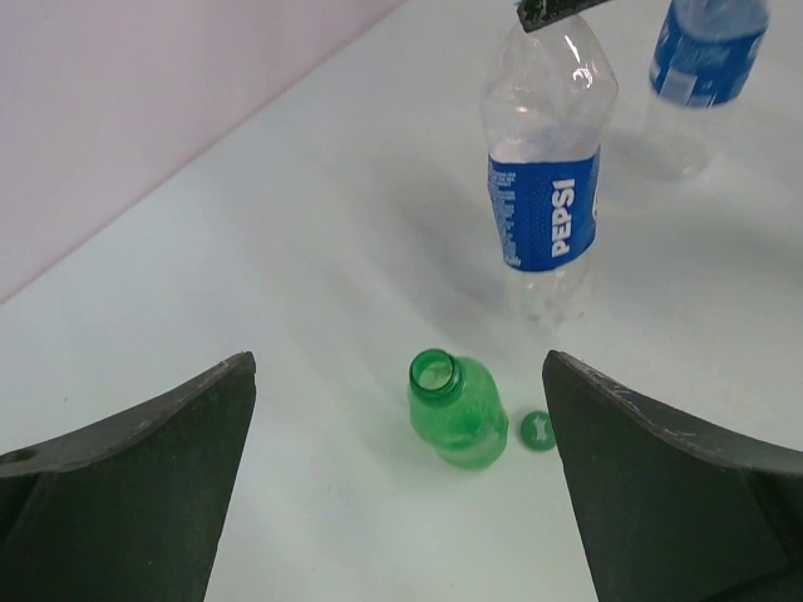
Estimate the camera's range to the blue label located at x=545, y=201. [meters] 0.279 m.
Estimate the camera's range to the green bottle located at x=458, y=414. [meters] 0.283 m.
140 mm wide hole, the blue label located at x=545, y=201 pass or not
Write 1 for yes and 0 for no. 1
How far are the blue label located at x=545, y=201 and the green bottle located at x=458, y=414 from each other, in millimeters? 132 mm.
